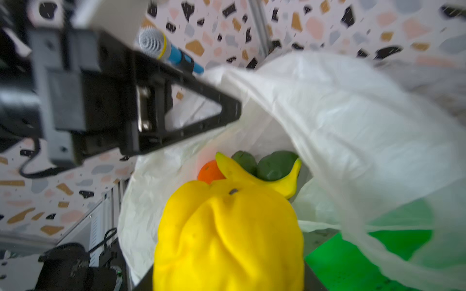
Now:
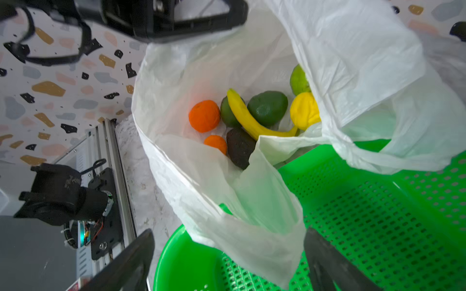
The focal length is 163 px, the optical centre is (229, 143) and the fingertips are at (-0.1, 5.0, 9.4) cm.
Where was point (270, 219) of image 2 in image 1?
out of view
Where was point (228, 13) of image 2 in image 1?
[221, 113]
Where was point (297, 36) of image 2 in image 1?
[296, 129]
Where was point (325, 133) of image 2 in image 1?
[344, 226]
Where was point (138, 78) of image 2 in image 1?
[131, 182]
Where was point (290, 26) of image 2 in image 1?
[287, 121]
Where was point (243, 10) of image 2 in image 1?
[235, 108]
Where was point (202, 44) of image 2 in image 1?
[196, 144]
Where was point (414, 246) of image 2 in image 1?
out of view
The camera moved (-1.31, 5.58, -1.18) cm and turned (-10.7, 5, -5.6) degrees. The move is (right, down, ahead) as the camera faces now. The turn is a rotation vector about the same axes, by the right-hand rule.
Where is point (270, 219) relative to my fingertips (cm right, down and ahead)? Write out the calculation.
Match in image 1: out of view, so can't triangulate
Depth ≈ 17.0 cm
Right of the camera ≈ 4.3 cm
Down from the camera ≈ 7.5 cm
From the fingertips = (right, down, depth) - fingertips = (4.3, 7.5, 17.0) - (-0.1, 5.0, 9.4) = (4.4, 2.5, 7.6) cm
Between the fingers? no
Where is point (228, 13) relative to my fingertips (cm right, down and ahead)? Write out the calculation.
Match in image 1: (221, 113)
Lens distortion: small, but non-square pixels can throw off triangulation
Depth ≈ 13.4 cm
Right of the camera ≈ -0.1 cm
Down from the camera ≈ -10.0 cm
From the fingertips = (right, down, depth) - fingertips = (-0.1, -10.0, 13.4) - (-0.1, 5.0, 9.4) = (0.0, -15.0, 4.0) cm
Between the fingers? no
